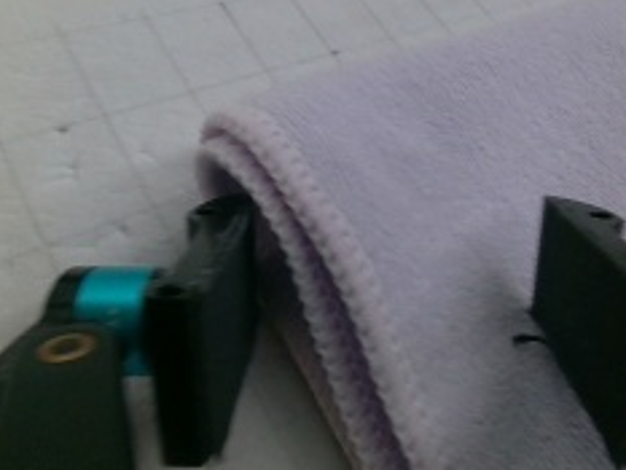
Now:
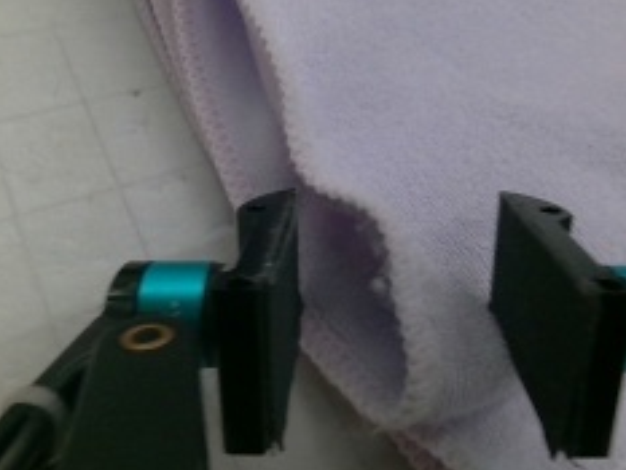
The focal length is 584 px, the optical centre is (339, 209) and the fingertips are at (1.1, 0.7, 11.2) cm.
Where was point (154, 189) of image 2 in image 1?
[88, 245]
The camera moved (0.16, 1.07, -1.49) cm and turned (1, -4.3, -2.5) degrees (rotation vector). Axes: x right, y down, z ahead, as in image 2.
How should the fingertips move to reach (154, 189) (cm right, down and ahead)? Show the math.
Match in image 1: (88, 245)
Lens distortion: small
Without the rotation = (88, 245) rotated by (-1, 4.3, 2.5) degrees = (137, 244)
Parallax in y = 244 − 189 = 55 px
Pixels from centre = 244 − 209 = 35 px
Depth = (focal length × move down − pixels from centre × move ahead) ÷ parallax = (584 × 1.07 − 35 × (-1.49)) ÷ 55 = (624.88 − (-52.15)) ÷ 55 = 677.03 ÷ 55 = 12.3 cm
Right of the camera = (x − centre x) × depth ÷ focal length = (154 − 339) × 12.3 ÷ 584 = -3.9 cm
Down from the camera = (y − centre y) × depth ÷ focal length = (189 − 209) × 12.3 ÷ 584 = -0.4 cm
From the fingertips = (right, down, depth) − fingertips = (-3.9, -0.4, 12.3) − (1.1, 0.7, 11.2) = (-5.0, -1.1, 1.1) cm
Between the fingers? maybe
